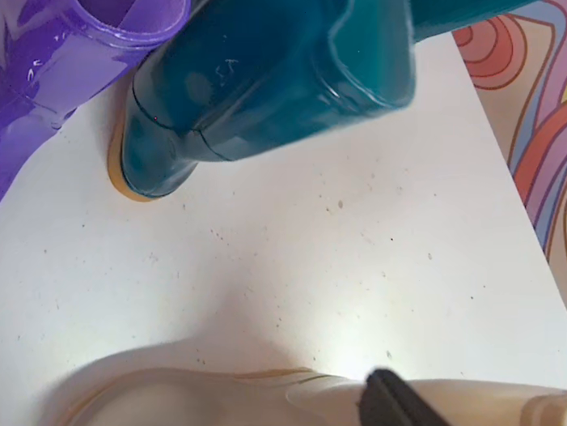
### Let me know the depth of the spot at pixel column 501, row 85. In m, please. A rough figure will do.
0.86 m.

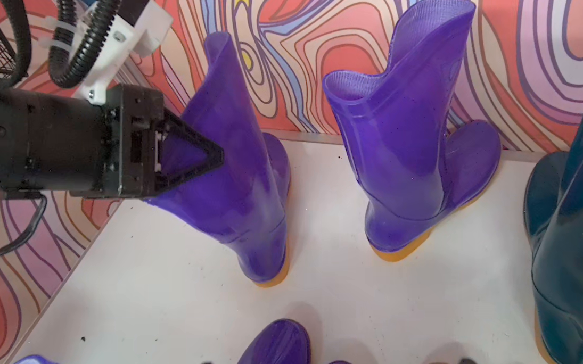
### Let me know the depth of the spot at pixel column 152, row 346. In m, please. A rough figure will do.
0.51 m.

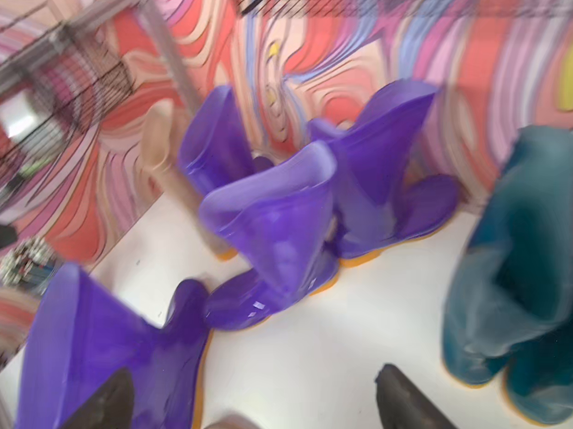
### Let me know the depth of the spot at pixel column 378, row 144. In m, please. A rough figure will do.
0.36 m.

